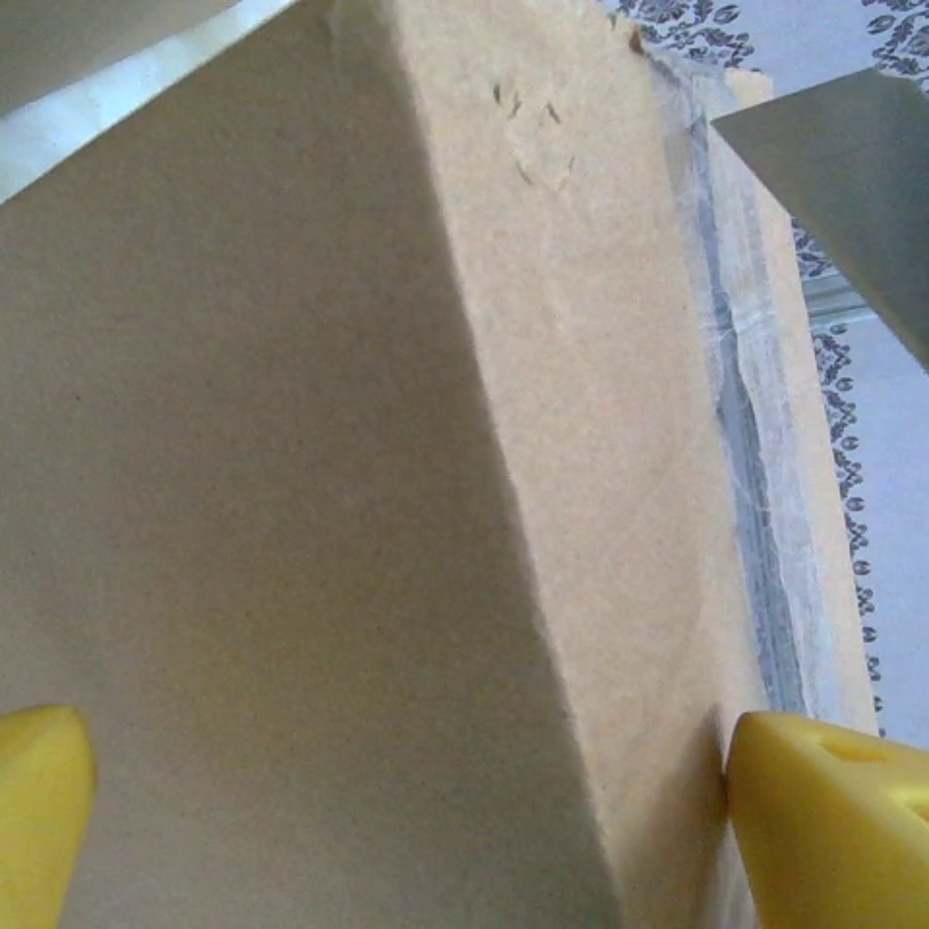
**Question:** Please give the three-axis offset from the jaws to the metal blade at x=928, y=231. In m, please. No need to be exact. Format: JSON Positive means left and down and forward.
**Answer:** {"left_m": -0.06, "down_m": -0.06, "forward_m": 0.02}

